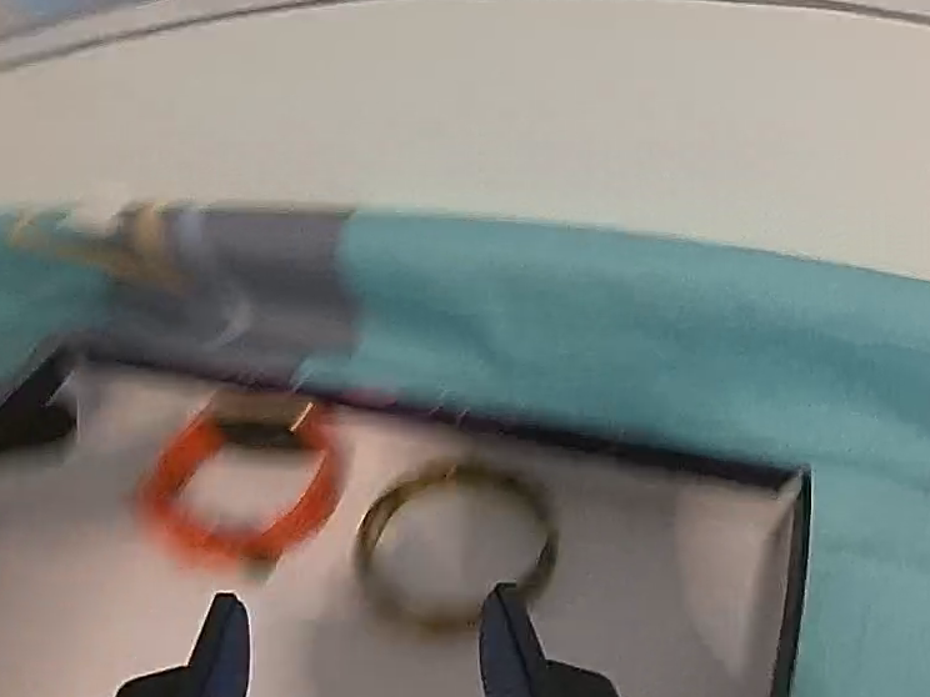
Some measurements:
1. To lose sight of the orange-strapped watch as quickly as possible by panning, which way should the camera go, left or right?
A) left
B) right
B
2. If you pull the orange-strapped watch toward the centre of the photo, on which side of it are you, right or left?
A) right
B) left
A
